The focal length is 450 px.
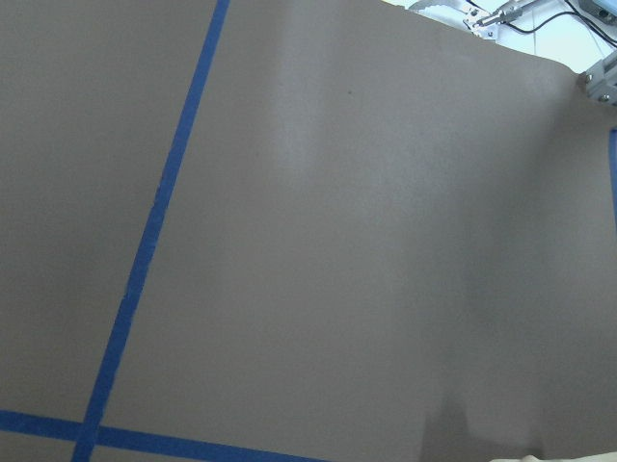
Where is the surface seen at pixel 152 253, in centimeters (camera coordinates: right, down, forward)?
(-10.2, 1.3, 29.2)

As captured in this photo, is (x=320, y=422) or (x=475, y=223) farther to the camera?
(x=475, y=223)

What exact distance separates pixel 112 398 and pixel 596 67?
0.518m

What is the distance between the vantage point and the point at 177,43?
1.147 feet

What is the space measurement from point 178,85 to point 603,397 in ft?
1.338

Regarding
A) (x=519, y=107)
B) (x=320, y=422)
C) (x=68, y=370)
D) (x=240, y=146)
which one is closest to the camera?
(x=68, y=370)

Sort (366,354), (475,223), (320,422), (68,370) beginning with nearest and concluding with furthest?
(68,370), (320,422), (366,354), (475,223)

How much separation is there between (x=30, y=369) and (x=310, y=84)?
0.927ft

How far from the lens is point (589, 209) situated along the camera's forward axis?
0.412 metres

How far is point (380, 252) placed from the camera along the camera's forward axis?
0.338 metres

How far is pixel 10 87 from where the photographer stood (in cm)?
30.2

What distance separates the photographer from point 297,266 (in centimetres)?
31.7

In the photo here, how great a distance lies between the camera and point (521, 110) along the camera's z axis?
0.429 m

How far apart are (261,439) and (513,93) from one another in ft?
1.249

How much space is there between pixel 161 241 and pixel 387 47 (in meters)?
0.267

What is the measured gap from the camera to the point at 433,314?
333 mm

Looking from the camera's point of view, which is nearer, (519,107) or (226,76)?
(226,76)

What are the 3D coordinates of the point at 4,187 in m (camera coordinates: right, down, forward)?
(-0.191, -0.029, 0.281)

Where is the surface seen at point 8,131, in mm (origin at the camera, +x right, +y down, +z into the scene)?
(-197, -67, 293)

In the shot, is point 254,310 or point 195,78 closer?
point 254,310

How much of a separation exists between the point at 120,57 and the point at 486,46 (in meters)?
0.340

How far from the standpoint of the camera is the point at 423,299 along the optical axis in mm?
335

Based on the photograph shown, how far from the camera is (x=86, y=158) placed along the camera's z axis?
0.987 feet
